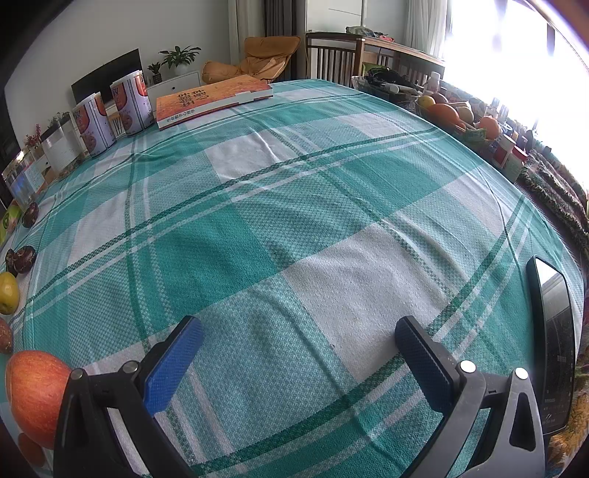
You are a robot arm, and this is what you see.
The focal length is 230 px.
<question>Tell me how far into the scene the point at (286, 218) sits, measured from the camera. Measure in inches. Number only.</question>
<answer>6.0</answer>
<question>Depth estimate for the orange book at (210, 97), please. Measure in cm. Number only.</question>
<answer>29.4</answer>
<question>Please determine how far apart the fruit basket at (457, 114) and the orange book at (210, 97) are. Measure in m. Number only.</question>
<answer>0.524</answer>
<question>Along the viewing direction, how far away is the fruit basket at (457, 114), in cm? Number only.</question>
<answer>35.5</answer>
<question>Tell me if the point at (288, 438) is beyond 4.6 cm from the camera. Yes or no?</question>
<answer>Yes.</answer>
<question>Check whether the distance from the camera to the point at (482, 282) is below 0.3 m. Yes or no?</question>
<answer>Yes.</answer>
